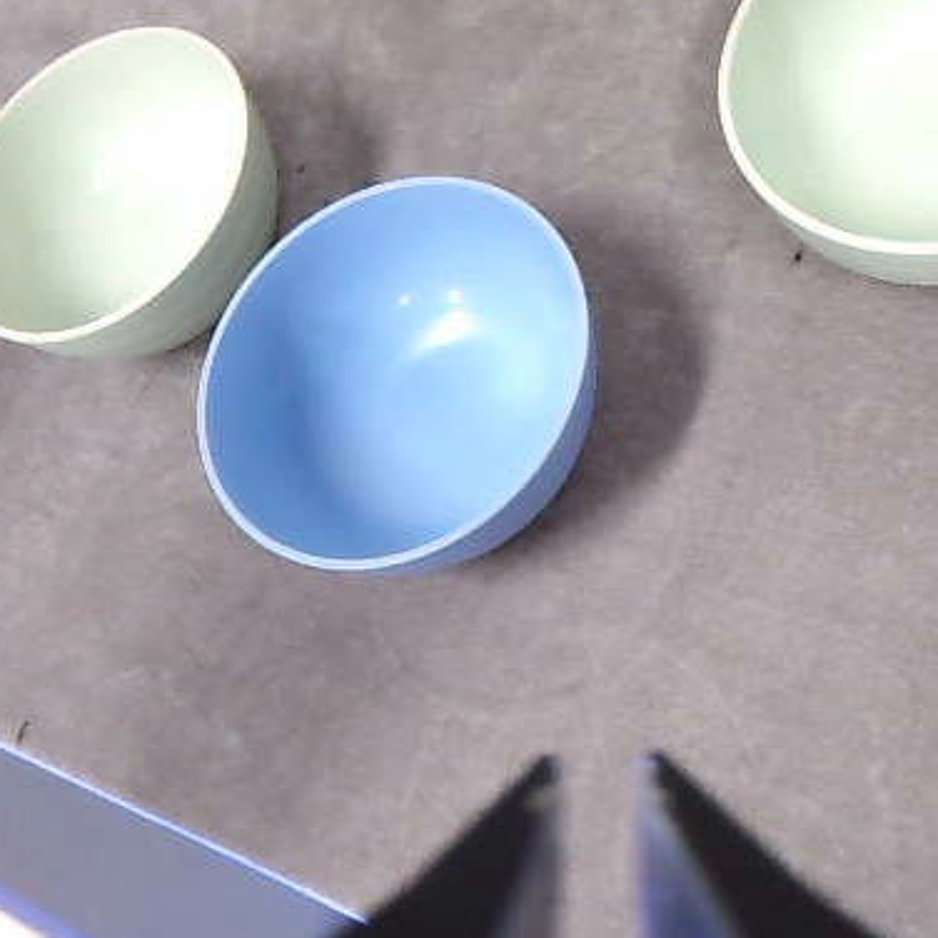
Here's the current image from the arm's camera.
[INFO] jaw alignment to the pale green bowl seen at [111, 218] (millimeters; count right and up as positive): -207, 36
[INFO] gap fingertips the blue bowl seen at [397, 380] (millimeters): 308
